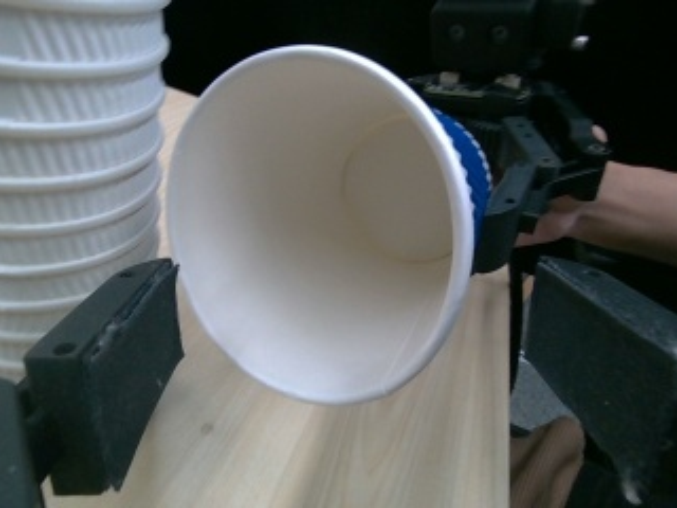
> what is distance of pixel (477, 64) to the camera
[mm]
215 millimeters
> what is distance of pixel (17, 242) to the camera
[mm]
127 millimeters
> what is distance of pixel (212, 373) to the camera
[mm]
249 millimeters
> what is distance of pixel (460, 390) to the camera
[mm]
292 millimeters
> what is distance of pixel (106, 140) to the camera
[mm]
126 millimeters
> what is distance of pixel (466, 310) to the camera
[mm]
364 millimeters
